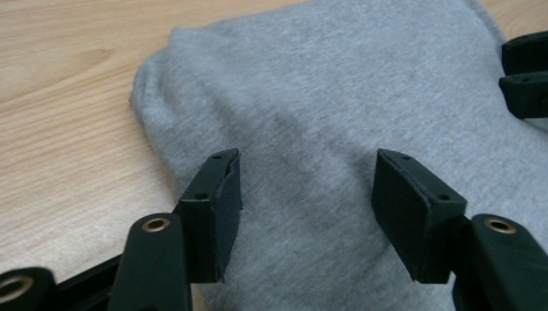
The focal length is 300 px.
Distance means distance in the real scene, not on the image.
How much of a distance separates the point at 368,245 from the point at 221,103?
68 mm

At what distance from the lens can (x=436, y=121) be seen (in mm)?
121

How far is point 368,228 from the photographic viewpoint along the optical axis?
0.295 feet

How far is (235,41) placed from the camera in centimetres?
14.6

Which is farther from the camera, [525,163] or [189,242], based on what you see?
[525,163]

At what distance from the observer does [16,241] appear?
10.1 centimetres

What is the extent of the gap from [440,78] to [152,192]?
0.473 feet

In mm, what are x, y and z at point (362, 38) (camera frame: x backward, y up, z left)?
(-157, 63, -48)

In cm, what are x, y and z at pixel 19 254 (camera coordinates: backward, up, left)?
(-10.0, -3.3, 8.5)

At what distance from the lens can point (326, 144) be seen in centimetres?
9.9

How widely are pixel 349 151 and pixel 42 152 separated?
12.0 centimetres

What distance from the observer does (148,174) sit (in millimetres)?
123

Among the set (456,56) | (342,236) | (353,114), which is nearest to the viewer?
(342,236)

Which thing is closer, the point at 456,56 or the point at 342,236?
the point at 342,236

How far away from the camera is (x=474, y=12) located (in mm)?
191

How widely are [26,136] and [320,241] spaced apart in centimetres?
12.4

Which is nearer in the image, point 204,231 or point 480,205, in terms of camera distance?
point 204,231

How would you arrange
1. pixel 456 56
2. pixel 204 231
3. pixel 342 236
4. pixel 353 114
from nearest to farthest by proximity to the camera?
1. pixel 204 231
2. pixel 342 236
3. pixel 353 114
4. pixel 456 56

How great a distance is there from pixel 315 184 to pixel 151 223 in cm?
5.0

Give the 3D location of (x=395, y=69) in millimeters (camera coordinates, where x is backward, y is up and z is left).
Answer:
(-140, 41, -58)

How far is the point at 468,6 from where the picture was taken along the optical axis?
0.193 metres

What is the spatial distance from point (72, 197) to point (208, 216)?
7.5 cm

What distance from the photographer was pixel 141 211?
0.376 ft
